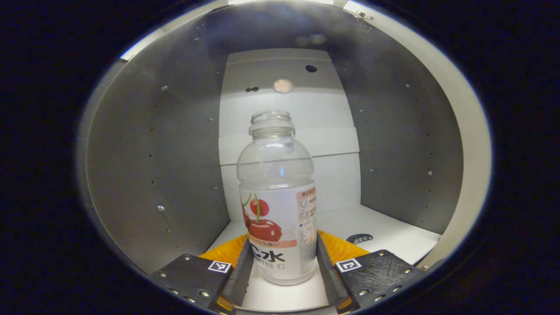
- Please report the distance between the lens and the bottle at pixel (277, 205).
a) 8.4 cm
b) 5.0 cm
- a) 8.4 cm
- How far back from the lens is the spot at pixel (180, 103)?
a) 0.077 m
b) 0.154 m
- b) 0.154 m
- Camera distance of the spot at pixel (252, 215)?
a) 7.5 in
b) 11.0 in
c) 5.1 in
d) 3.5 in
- d) 3.5 in
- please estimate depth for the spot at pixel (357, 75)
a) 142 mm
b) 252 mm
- b) 252 mm
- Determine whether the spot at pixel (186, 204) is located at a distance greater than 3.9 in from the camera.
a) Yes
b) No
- a) Yes
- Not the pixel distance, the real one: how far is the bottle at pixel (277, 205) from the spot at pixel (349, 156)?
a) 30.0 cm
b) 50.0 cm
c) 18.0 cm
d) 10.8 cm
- a) 30.0 cm
